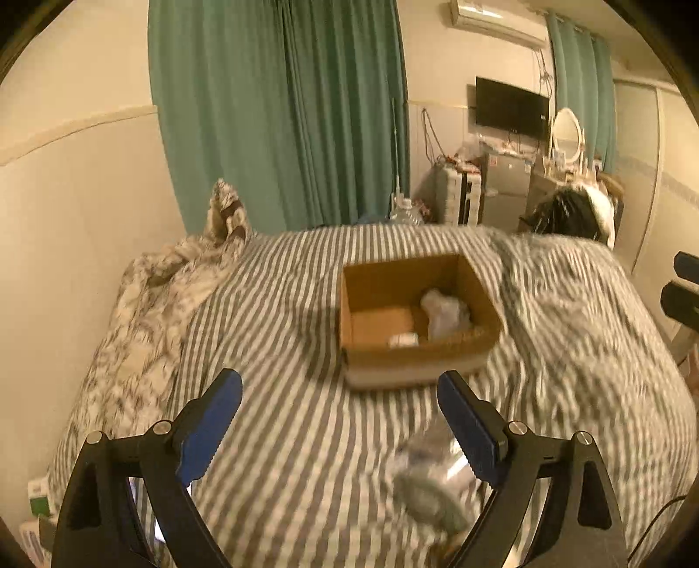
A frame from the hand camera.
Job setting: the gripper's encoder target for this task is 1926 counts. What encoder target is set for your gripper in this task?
The gripper's encoder target is 1926 counts.
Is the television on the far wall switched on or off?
Off
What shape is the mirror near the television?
The mirror is oval.
How far is the spot at pixel (439, 89) from where the picture was taken, in cm?
154.7 centimetres
please estimate depth for the spot at pixel (444, 313)
Measure in cm.
40.6 centimetres
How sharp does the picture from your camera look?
The picture is somewhat soft, with fine details smeared.
How far off is the open cardboard box at pixel (437, 354) from whoever took this picture, in cm?
31.7 centimetres
